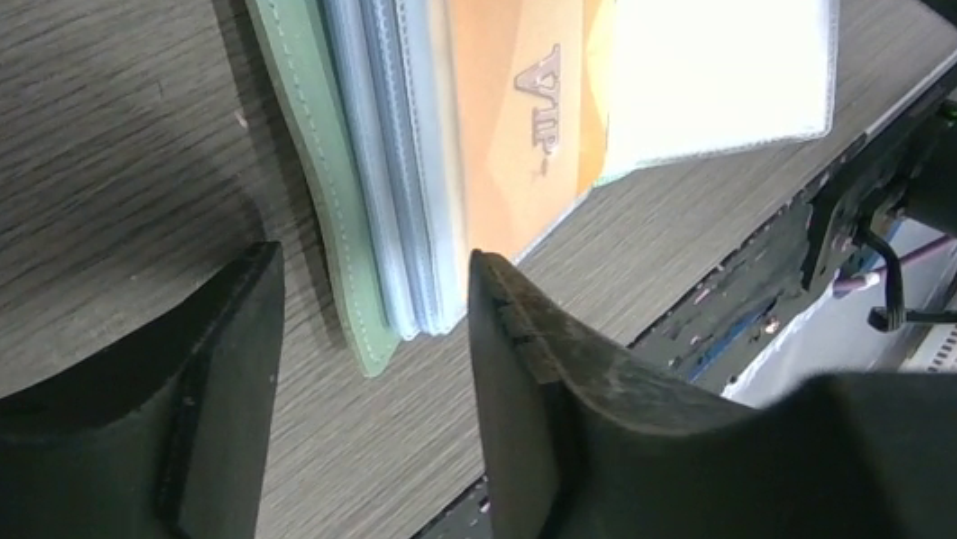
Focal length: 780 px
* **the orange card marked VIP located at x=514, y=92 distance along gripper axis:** 2.9 cm
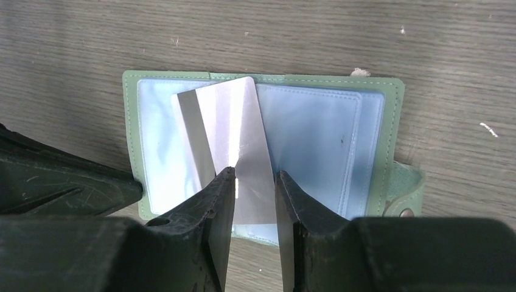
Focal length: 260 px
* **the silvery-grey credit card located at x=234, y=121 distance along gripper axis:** 2.6 cm
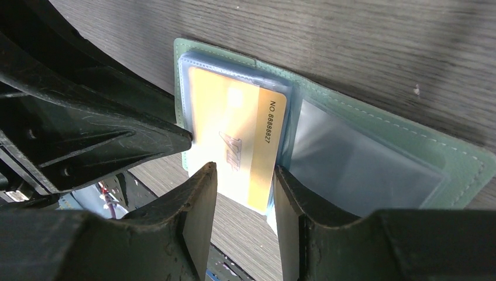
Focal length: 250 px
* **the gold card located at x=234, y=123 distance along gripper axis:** 1.6 cm
